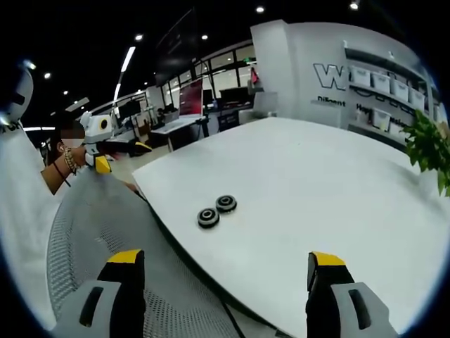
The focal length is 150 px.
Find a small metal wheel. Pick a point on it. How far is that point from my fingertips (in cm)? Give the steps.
Where the fingertips would meet: at (231, 247), depth: about 12.5 cm
Small metal wheel: at (208, 216), depth: about 27.4 cm
Forward = object depth - fingertip depth = 27.4 - 12.5 = 14.9 cm
Right of the fingertips: about -3.9 cm
Down from the fingertips: about 0.8 cm
Straight-line distance = sqrt(forward^2 + right^2 + down^2) = sqrt(14.9^2 + (-3.9)^2 + 0.8^2) = 15.4 cm
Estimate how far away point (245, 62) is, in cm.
276.2
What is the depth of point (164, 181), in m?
0.452
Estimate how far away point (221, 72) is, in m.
3.281
